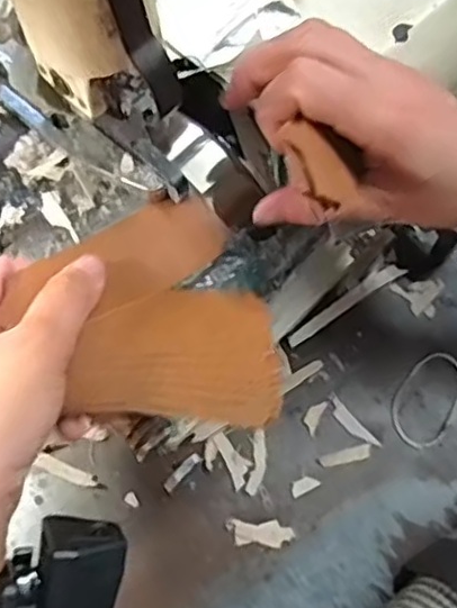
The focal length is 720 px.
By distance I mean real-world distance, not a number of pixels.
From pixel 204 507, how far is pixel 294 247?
16.5 cm

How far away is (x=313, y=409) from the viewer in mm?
443

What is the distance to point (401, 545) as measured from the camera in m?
0.420

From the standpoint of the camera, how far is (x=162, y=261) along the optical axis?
12.90 inches

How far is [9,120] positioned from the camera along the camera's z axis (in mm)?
346

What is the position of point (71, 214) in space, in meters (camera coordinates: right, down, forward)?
(-0.072, -0.041, 0.329)

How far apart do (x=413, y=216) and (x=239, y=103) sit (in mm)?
94

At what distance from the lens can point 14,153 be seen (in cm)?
34.0

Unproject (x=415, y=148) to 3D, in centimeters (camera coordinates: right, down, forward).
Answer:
(7.7, -6.4, 29.3)

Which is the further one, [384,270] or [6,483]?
[384,270]

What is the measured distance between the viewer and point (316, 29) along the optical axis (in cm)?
30.8

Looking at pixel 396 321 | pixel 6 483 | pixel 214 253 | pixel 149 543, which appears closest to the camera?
pixel 6 483

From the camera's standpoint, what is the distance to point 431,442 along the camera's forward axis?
43.6cm

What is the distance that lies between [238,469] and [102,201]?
186 millimetres

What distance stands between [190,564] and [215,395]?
0.173 metres

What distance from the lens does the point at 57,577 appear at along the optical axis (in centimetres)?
26.3

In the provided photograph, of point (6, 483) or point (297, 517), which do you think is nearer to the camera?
point (6, 483)

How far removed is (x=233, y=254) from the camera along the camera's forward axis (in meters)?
0.339

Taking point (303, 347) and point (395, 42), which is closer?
point (395, 42)

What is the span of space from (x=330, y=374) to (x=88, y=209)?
0.640 feet

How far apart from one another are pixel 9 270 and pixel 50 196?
0.055 meters

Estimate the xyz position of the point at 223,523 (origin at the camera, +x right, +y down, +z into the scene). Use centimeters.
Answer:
(-0.3, 12.5, 42.2)

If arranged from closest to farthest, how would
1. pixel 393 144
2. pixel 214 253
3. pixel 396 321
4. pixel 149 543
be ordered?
1. pixel 393 144
2. pixel 214 253
3. pixel 149 543
4. pixel 396 321
